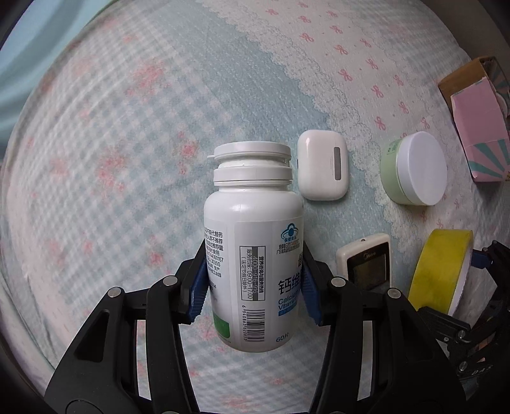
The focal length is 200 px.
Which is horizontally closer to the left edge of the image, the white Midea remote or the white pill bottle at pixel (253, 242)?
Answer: the white pill bottle
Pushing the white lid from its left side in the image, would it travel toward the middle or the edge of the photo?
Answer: the edge
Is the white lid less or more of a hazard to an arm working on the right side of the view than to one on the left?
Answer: more
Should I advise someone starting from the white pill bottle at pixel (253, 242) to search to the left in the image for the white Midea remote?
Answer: no
